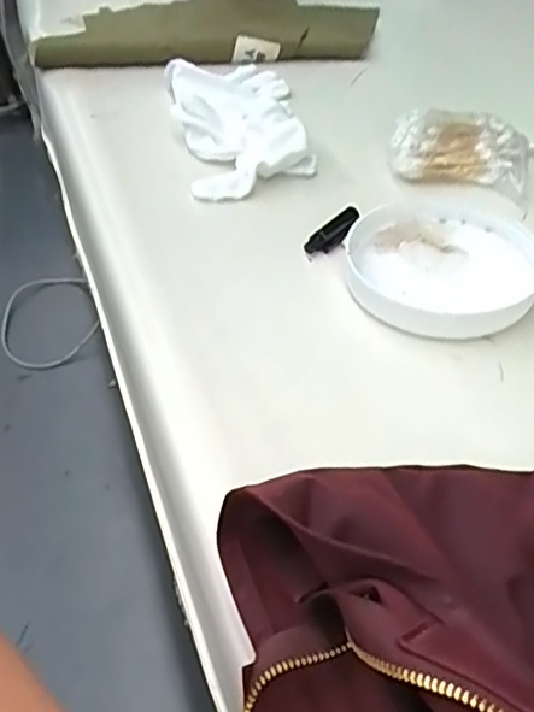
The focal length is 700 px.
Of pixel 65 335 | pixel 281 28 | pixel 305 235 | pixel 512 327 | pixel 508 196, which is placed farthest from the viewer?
pixel 65 335

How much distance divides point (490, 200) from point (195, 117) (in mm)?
223

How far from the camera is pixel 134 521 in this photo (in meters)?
1.14

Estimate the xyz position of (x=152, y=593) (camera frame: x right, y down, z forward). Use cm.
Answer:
(-17.9, 37.2, 108.0)

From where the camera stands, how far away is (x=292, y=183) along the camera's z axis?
1.628 ft

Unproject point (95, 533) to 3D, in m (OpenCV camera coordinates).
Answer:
(-0.288, 0.298, 1.161)

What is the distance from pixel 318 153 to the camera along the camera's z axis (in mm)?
525

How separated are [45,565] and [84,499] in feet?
0.42

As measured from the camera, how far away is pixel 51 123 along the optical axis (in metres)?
0.65

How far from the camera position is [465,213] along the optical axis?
452mm

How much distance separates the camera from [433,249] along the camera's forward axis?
43.6 centimetres

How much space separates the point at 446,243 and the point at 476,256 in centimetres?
2.1

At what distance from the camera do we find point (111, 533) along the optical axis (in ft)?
3.75

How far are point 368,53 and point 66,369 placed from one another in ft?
3.19

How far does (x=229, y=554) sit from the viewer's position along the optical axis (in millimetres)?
255

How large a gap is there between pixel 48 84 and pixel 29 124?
1.46m

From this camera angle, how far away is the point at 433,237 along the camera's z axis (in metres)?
0.45

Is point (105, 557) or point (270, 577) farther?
point (105, 557)

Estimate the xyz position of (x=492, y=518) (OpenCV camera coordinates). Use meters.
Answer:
(0.083, 0.060, 0.256)

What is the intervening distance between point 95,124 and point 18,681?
1.618 ft

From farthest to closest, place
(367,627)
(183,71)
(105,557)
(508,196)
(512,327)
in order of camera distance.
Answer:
(105,557), (183,71), (508,196), (512,327), (367,627)

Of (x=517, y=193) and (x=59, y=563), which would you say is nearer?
(x=517, y=193)
